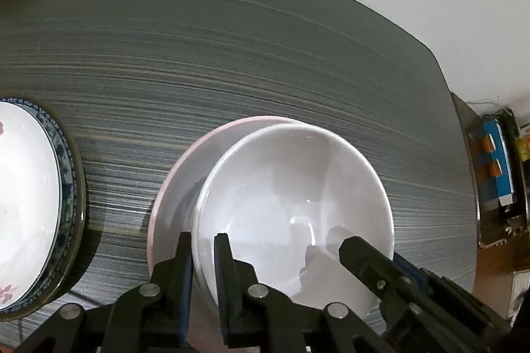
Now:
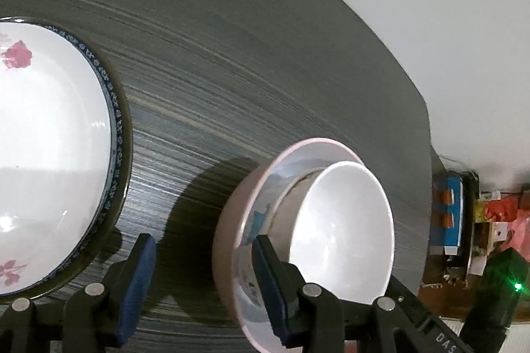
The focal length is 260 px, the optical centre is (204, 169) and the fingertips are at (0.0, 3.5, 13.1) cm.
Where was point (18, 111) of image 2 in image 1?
[1, 168]
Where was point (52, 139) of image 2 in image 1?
[27, 184]
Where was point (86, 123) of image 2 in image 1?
[46, 167]
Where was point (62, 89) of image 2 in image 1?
[28, 145]
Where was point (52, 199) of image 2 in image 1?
[32, 231]
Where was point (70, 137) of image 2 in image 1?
[39, 179]
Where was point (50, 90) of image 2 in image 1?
[20, 147]
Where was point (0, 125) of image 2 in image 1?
out of view
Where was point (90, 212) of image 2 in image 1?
[51, 240]
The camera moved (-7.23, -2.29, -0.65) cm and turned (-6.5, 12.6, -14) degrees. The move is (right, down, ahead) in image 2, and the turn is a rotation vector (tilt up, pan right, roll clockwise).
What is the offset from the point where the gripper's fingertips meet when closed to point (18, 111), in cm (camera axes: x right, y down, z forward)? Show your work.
Match in image 1: (1, 168)
Lens distortion: too large to triangulate
Depth ≈ 12.3 cm
Right of the camera ≈ -11.0 cm
Down from the camera ≈ -3.5 cm
From the fingertips = (right, down, depth) − fingertips = (-11.0, -3.5, 12.3) − (0.0, 3.5, 13.1) = (-11.0, -7.0, -0.8) cm
Between the fingers? no
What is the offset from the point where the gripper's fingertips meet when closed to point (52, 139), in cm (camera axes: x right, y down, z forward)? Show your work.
Match in image 1: (27, 184)
Lens distortion: too large to triangulate
Depth ≈ 13.3 cm
Right of the camera ≈ -8.9 cm
Down from the camera ≈ -1.8 cm
From the fingertips = (right, down, depth) − fingertips = (-8.9, -1.8, 13.3) − (0.0, 3.5, 13.1) = (-8.9, -5.3, 0.2) cm
Between the fingers? no
